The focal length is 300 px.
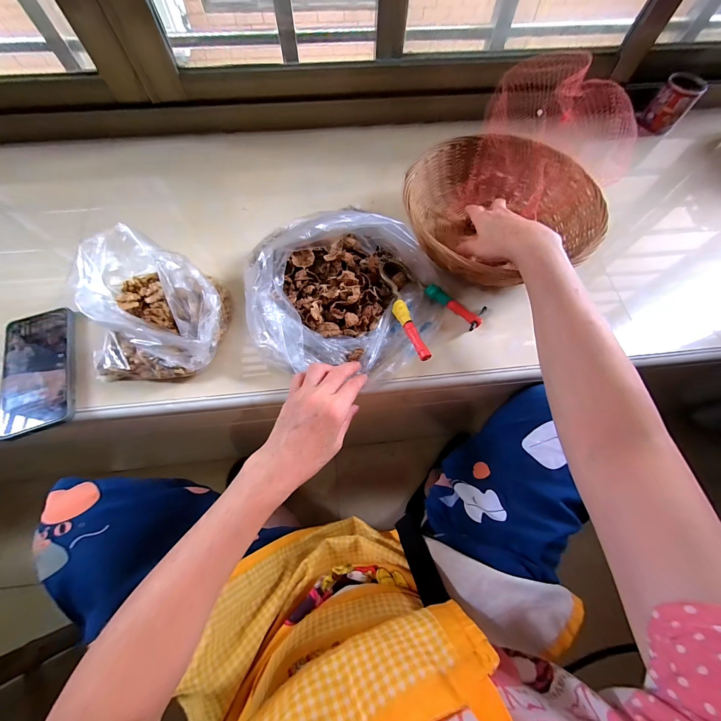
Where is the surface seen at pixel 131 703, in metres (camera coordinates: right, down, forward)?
(-0.156, 0.234, 0.207)

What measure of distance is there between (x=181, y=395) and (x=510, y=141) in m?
0.592

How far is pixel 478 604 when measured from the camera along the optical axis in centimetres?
33.4

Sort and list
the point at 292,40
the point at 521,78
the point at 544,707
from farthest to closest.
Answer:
the point at 292,40 > the point at 521,78 > the point at 544,707

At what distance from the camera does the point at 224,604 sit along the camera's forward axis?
0.353m

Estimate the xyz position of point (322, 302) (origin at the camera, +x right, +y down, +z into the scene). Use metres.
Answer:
(-0.048, -0.073, 0.382)

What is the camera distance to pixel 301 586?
0.395 metres

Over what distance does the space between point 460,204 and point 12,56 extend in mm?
847

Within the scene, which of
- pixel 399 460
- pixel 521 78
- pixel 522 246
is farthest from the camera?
pixel 399 460

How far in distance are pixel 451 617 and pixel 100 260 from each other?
0.496 meters

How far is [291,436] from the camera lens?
0.940ft

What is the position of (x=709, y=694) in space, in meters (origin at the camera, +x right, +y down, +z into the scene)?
(0.181, 0.173, 0.157)

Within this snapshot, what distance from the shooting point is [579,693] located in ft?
0.652

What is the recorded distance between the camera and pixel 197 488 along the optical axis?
16.44 inches

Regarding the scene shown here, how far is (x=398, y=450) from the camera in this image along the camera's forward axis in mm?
842

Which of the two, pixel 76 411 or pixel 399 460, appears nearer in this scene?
pixel 76 411

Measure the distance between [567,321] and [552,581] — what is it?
11.69 inches

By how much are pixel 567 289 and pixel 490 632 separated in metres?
0.371

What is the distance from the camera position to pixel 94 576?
314 mm

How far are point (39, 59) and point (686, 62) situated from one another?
1436mm

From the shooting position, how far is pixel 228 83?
1.871ft

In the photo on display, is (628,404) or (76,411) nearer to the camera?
(628,404)

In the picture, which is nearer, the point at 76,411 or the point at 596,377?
the point at 596,377
